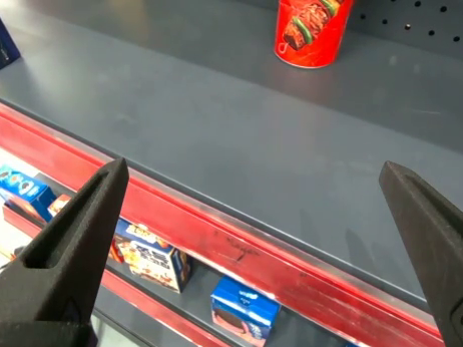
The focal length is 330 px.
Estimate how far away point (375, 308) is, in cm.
22.1
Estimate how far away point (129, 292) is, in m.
0.616
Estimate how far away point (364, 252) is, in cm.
23.6
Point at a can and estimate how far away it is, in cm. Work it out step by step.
Location: (311, 19)
Opposite edges: (276, 34), (343, 34)
Apparent span = 343 - 276 = 67 px
Physical span ≈ 7.1 cm
Depth = focal length · physical span / apparent span = 330 · 7.1 / 67 = 35.0 cm
